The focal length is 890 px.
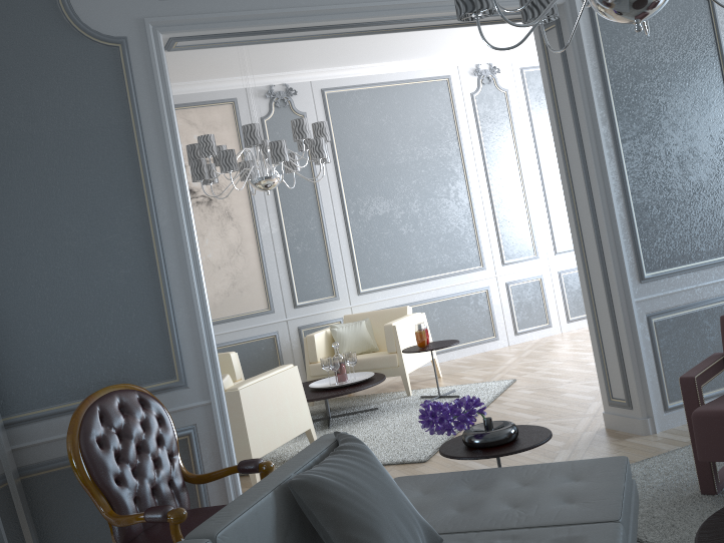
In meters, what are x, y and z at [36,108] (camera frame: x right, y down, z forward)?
(-1.27, -0.64, 3.45)

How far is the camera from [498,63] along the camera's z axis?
27.5ft

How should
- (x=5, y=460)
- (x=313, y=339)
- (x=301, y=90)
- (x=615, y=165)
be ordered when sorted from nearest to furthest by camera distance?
(x=5, y=460)
(x=615, y=165)
(x=313, y=339)
(x=301, y=90)

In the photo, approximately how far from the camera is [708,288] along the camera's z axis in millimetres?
4595

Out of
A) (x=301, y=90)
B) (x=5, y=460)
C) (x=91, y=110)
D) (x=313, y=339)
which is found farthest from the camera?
(x=301, y=90)

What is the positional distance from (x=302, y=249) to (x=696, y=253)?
12.4 feet

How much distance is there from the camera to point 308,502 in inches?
81.0

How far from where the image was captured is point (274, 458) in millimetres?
5401

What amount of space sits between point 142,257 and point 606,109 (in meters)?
2.39

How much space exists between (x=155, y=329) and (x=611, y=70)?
8.44 feet

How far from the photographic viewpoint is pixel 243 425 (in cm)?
472

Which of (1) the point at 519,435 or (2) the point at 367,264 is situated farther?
(2) the point at 367,264

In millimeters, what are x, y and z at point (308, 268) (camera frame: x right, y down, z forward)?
(-459, -24, 7638)

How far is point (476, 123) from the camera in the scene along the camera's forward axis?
8.27m

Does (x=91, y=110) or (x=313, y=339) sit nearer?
(x=91, y=110)

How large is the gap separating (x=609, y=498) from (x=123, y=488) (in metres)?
1.66

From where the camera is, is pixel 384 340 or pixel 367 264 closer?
pixel 384 340

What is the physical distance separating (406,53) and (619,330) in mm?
3970

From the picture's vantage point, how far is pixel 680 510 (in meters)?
3.30

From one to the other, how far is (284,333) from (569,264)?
9.55 ft

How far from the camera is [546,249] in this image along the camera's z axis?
8.50m

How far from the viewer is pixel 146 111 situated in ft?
11.8

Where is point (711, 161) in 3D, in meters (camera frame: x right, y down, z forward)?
(1.84, -0.58, 4.64)
